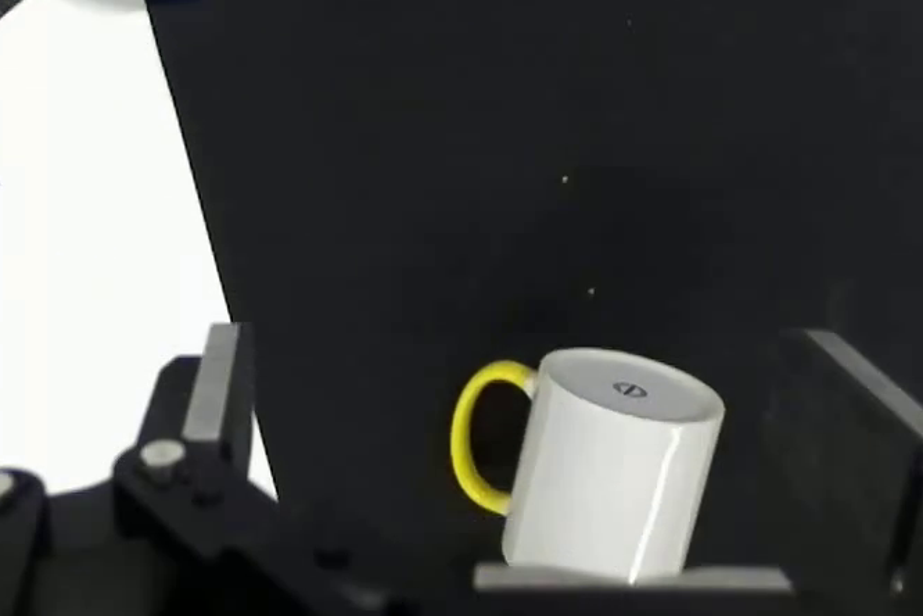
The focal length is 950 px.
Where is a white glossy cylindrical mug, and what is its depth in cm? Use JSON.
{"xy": [621, 422], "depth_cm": 39.2}
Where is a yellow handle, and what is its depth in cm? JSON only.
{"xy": [505, 371], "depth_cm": 45.5}
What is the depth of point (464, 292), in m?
0.470
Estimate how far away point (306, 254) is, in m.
0.475
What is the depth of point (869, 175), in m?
0.434
